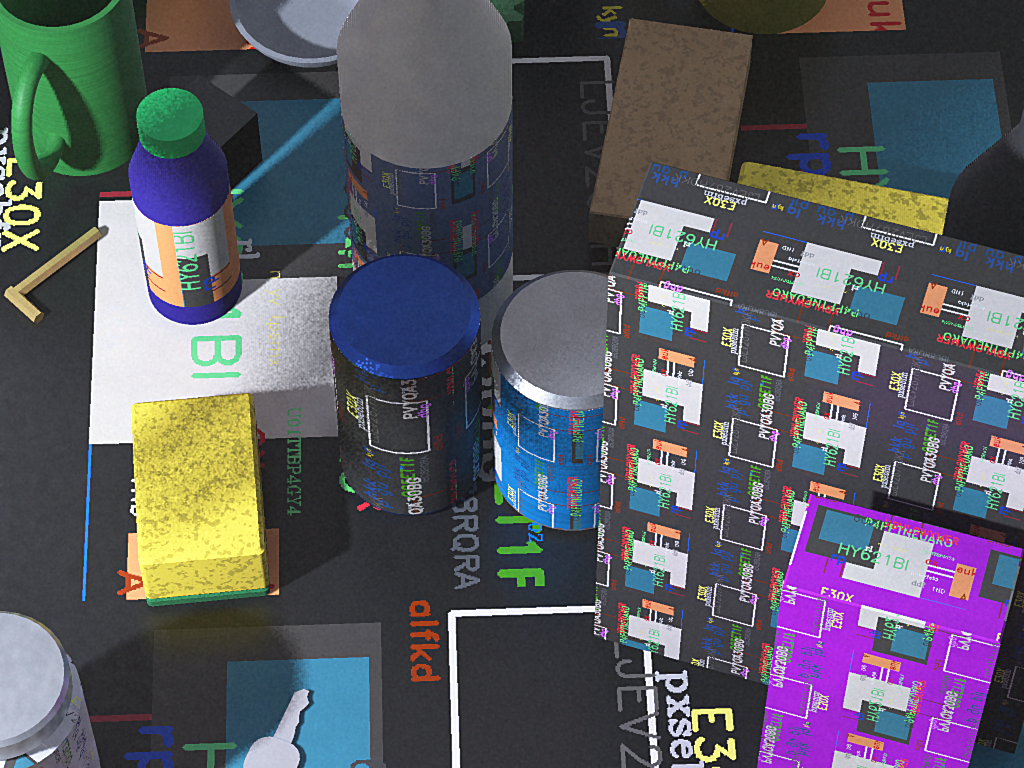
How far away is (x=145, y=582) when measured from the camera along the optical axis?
142.0 cm

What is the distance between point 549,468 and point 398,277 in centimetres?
11.0

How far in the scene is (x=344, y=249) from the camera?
1547mm

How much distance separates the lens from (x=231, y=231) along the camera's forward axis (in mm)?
1487

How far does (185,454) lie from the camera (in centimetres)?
143.5

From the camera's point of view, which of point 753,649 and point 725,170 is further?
point 725,170

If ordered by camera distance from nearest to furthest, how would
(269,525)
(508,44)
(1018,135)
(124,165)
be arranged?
1. (1018,135)
2. (508,44)
3. (269,525)
4. (124,165)

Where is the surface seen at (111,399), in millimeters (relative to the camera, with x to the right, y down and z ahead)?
(-189, 7, 1500)

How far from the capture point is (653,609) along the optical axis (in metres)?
1.392

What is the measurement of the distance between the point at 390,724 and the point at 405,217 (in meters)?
0.225

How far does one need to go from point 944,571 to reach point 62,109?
0.531m

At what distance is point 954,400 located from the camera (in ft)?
3.903

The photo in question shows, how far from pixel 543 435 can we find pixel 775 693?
6.82 inches

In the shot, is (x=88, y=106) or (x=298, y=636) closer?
(x=298, y=636)

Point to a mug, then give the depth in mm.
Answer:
(72, 84), 1512 mm

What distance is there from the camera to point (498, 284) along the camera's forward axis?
1.489m

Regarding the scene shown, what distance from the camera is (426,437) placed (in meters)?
1.406

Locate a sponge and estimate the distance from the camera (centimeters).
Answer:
(199, 499), 142.2 centimeters

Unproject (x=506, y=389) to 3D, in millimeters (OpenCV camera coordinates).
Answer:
(-2, 2, 1385)
